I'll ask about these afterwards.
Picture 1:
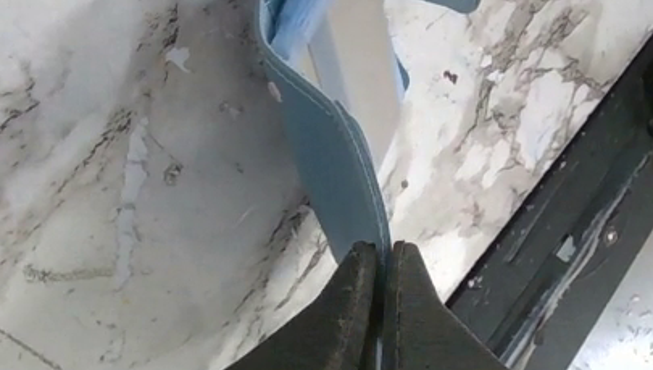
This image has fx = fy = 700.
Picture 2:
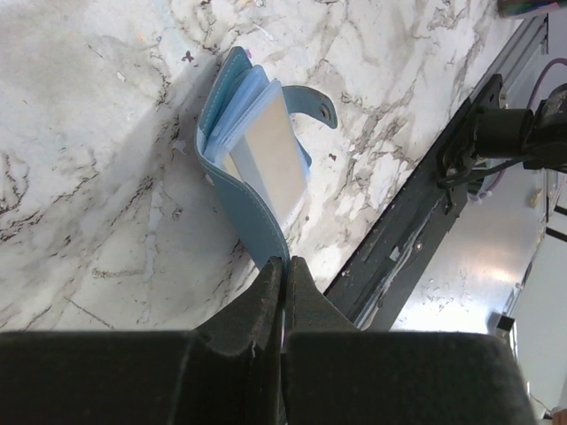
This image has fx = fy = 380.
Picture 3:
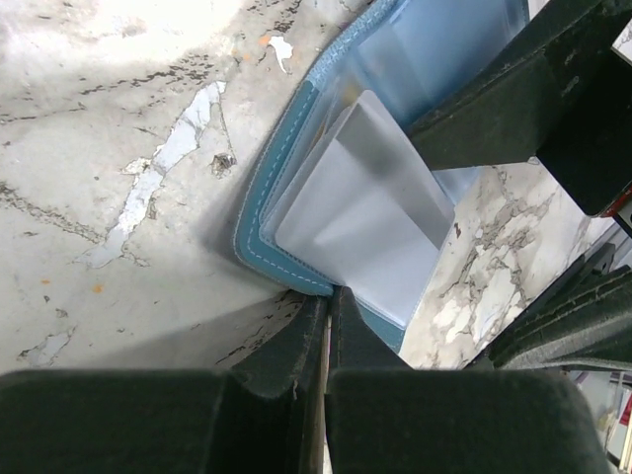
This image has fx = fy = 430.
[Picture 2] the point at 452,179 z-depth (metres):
0.448
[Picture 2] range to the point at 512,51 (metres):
0.546
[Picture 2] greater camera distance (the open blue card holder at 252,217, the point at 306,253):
point at 306,253
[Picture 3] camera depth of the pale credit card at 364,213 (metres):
0.144
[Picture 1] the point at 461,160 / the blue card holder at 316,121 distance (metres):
0.167
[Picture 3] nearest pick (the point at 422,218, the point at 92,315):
point at 92,315
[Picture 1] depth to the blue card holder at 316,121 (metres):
0.173
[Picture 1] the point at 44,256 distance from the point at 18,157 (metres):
0.030
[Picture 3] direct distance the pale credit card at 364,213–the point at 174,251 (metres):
0.062
